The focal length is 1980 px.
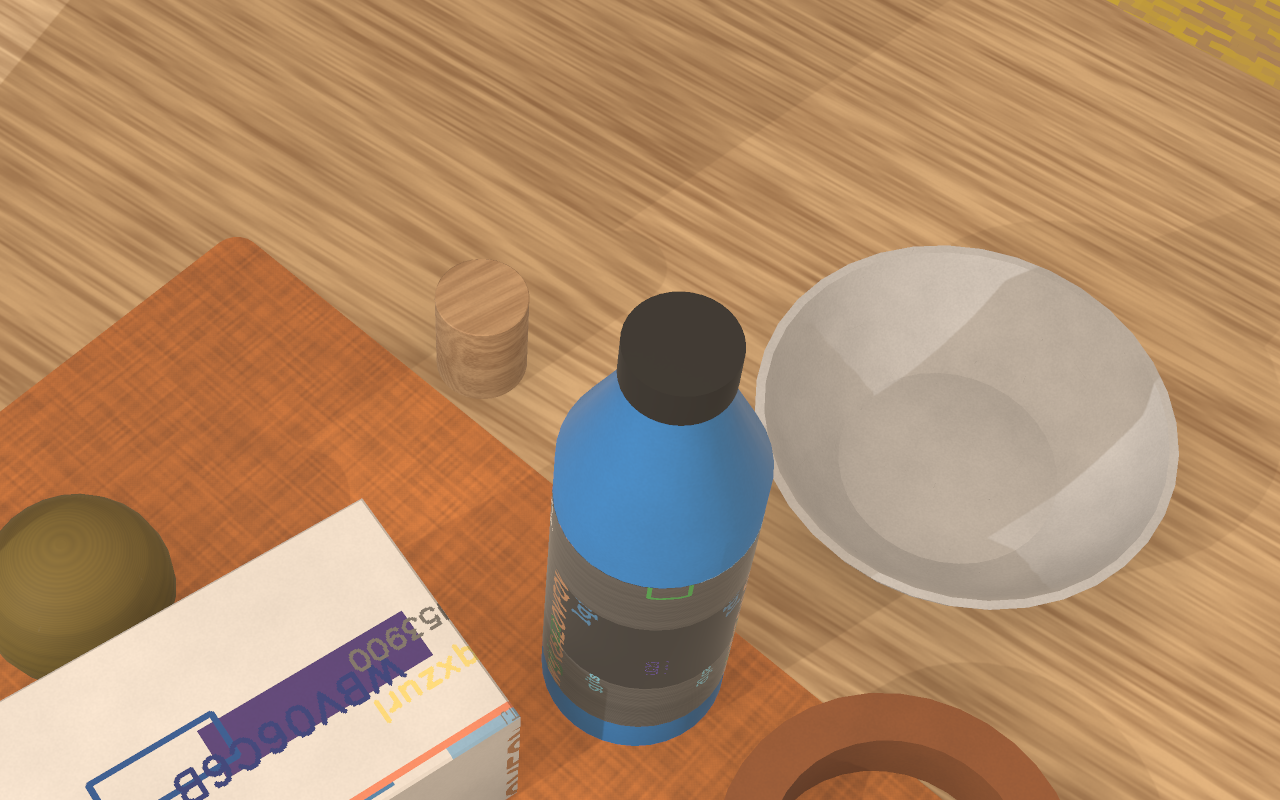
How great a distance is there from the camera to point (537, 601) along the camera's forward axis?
2.057 ft

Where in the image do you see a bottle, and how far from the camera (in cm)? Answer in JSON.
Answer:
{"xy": [654, 526], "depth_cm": 49.4}

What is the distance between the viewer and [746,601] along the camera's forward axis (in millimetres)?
632

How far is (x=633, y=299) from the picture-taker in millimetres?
692

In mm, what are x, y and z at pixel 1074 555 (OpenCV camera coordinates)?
(138, 50, 632)

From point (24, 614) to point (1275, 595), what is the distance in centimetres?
39.1

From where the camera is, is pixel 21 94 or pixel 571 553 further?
pixel 21 94

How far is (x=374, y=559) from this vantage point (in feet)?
1.857

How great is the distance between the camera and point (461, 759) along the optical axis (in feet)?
1.773

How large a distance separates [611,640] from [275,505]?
14.8 centimetres

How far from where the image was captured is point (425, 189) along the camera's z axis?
0.712 m

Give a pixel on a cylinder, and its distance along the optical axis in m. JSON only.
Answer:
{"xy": [481, 328], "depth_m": 0.635}

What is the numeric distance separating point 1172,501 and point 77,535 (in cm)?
35.3

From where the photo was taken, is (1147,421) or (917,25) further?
(917,25)

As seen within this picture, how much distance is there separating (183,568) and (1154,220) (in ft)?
1.207

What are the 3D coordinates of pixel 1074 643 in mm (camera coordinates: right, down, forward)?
(139, 78, 633)

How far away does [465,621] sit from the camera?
622mm

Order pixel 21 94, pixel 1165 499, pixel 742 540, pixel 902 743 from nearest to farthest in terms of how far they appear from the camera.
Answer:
pixel 742 540, pixel 902 743, pixel 1165 499, pixel 21 94

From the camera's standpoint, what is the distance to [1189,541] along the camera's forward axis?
0.656m
